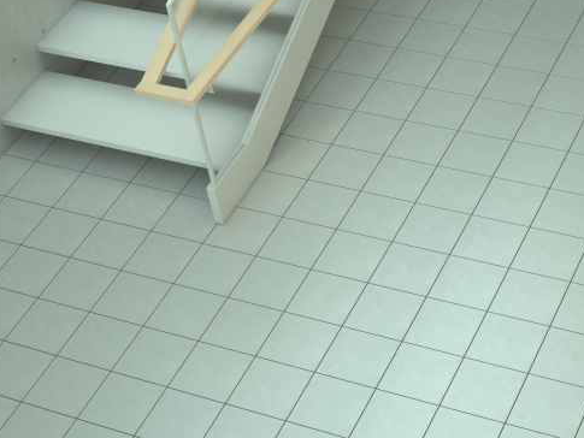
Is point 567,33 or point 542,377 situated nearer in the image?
point 542,377

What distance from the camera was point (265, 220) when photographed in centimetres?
593

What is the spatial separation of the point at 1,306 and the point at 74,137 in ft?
3.95

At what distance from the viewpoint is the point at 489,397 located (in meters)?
4.74

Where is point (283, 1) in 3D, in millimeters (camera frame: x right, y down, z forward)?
(-28, -1078, 6252)

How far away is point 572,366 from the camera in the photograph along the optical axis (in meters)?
4.82

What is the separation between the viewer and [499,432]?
15.0ft

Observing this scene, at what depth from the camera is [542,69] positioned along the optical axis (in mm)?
6644

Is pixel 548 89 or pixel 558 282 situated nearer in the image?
pixel 558 282

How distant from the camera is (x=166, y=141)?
248 inches

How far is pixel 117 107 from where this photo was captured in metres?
6.60

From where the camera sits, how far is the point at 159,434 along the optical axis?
4847 mm

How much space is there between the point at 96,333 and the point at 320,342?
1160mm

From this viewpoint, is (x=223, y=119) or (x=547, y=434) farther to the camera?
(x=223, y=119)

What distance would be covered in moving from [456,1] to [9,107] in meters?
2.84

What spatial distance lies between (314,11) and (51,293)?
7.26 feet

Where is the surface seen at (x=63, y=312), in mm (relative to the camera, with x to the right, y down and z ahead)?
(-1187, 477, 5594)

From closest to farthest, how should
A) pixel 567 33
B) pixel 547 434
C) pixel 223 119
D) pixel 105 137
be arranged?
pixel 547 434, pixel 223 119, pixel 105 137, pixel 567 33

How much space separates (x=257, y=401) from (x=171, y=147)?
6.00 ft

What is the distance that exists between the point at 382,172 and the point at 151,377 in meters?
1.83

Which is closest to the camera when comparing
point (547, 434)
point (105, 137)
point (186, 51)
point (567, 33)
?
point (547, 434)

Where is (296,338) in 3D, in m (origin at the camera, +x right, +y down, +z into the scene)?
(0.02, 0.56, 5.21)

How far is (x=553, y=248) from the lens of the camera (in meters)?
5.45
